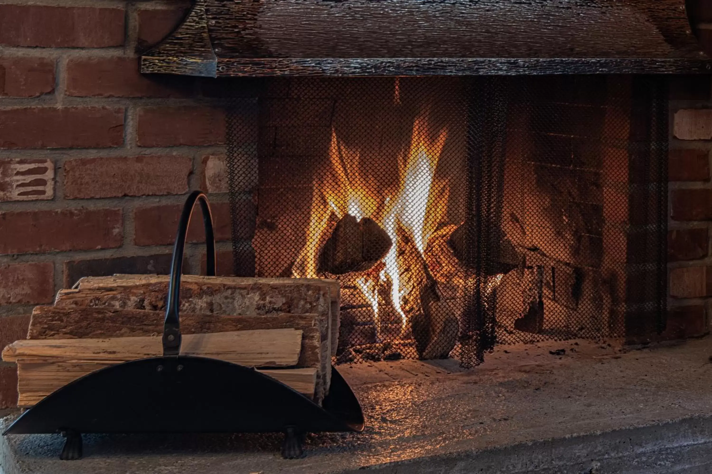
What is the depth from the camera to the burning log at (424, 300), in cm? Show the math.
Edge pixels: (399, 225), (445, 357)
Physical size across the line of sight ≈ 24.0 cm
Size in the image = √((445 − 399)² + (357 − 225)²) = 140 px
Focal length ≈ 1810 px
Distance = focal length × physical size ÷ size in the image = 1810 × 24.0 ÷ 140 = 310.3 cm
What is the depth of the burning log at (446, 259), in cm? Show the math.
Edge pixels: (451, 224), (460, 287)
Physical size across the line of sight ≈ 11.0 cm
Size in the image = √((460 − 451)² + (287 − 224)²) = 64 px
Distance = focal length × physical size ÷ size in the image = 1810 × 11.0 ÷ 64 = 311.1 cm
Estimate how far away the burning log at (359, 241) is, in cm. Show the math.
Edge pixels: (322, 246), (391, 246)
Physical size across the line of sight ≈ 11.6 cm
Size in the image = 391 − 322 = 69 px
Distance = focal length × physical size ÷ size in the image = 1810 × 11.6 ÷ 69 = 304.3 cm
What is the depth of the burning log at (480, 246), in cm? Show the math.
Edge pixels: (450, 248), (516, 249)
Physical size across the line of sight ≈ 11.2 cm
Size in the image = √((516 − 450)² + (249 − 248)²) = 66 px
Distance = focal length × physical size ÷ size in the image = 1810 × 11.2 ÷ 66 = 307.2 cm
